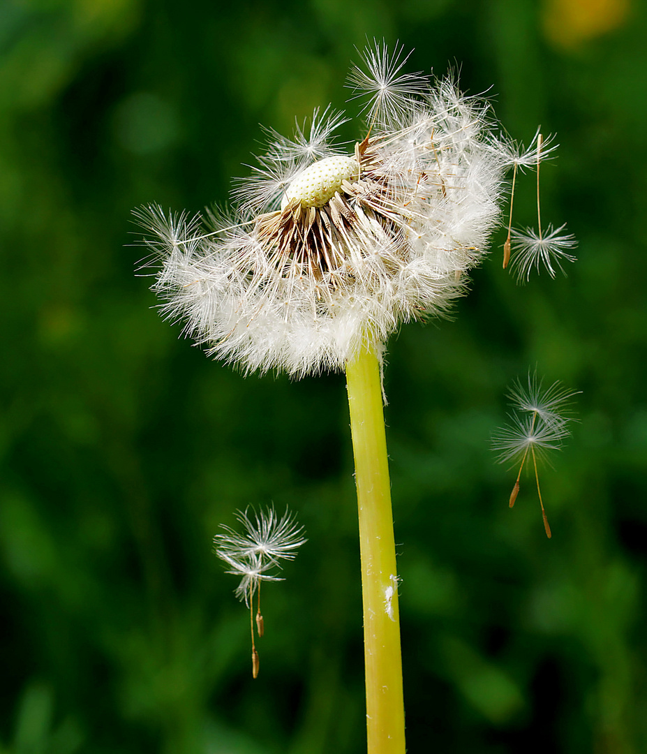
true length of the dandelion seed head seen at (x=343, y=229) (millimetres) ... 42
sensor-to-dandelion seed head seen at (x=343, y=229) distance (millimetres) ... 116
